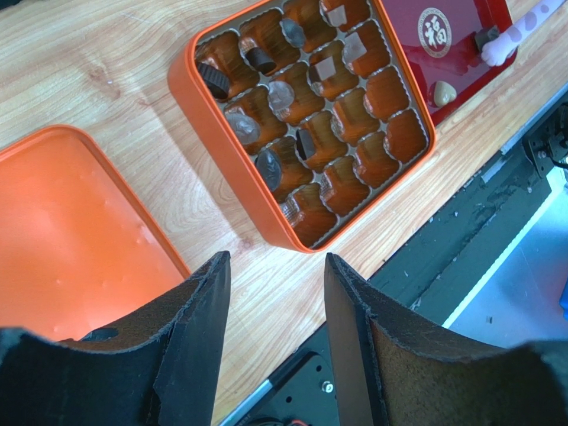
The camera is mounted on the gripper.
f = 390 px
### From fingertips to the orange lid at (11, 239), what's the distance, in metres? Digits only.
0.207

